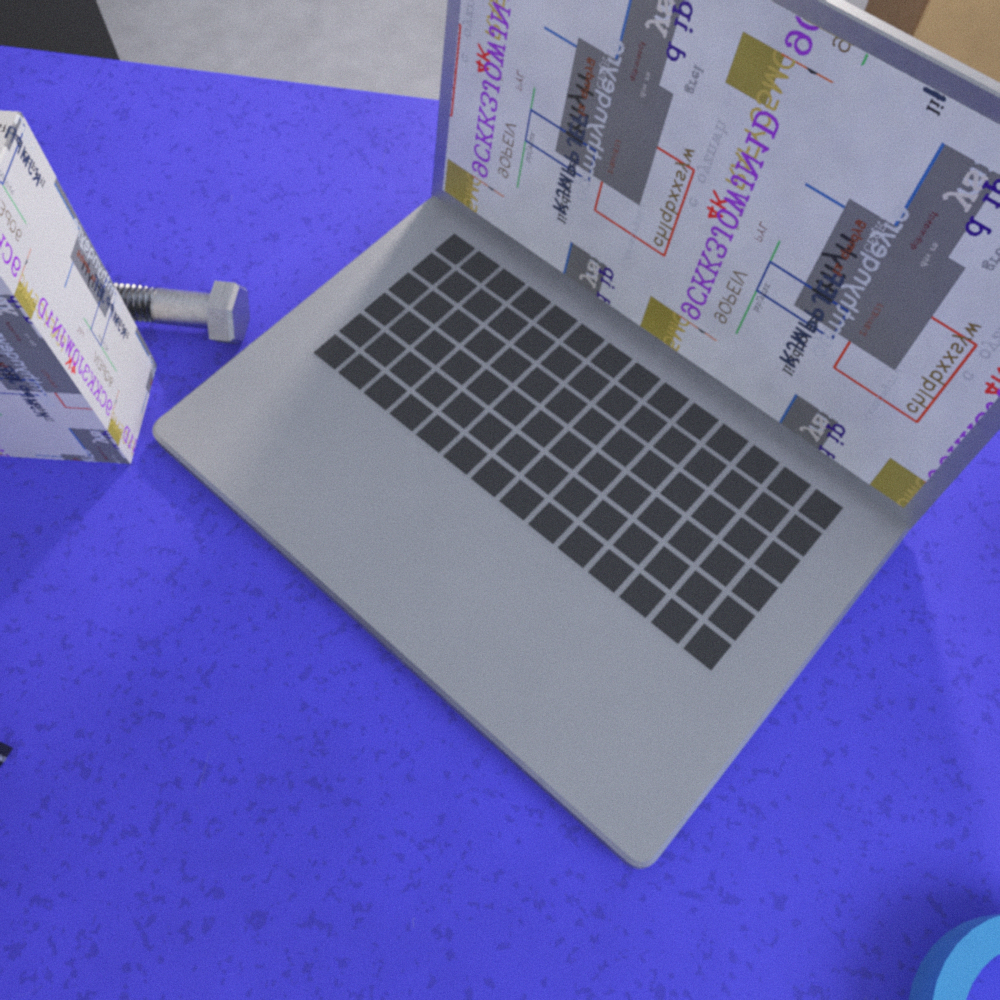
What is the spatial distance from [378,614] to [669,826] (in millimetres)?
161

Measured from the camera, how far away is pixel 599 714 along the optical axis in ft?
1.429

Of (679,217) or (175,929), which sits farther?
(679,217)

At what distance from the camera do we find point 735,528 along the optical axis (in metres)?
0.476

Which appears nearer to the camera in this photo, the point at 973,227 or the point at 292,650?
the point at 973,227

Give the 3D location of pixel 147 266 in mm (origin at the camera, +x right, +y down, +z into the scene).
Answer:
(-204, -135, 561)

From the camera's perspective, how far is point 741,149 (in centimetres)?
41.6

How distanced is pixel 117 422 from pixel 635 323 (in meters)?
0.272

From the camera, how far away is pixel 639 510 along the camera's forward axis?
481 mm

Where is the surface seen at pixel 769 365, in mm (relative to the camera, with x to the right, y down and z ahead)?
(132, -66, 477)

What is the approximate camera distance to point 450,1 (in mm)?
476

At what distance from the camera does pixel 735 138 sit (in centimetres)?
41.5

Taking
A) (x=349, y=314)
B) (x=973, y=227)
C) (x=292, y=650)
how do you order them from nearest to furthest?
(x=973, y=227) → (x=292, y=650) → (x=349, y=314)

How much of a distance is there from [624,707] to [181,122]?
455mm

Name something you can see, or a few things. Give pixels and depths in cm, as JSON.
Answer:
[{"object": "bolt", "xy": [192, 308], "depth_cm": 51.9}]

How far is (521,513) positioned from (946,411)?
19.8 centimetres

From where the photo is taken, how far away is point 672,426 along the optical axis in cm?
50.2

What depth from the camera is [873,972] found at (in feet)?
1.316
